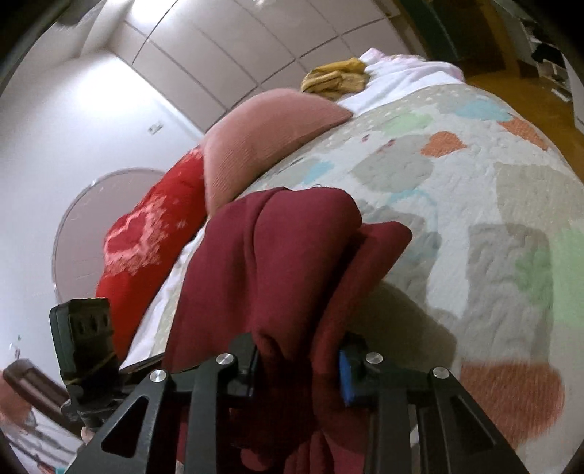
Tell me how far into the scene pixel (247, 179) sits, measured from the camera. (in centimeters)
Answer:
49.8 cm
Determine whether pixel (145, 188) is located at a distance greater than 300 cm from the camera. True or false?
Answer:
False
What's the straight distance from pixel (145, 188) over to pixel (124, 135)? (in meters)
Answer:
0.618 m
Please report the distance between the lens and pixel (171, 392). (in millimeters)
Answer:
63 mm
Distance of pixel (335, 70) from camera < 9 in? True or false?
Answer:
False
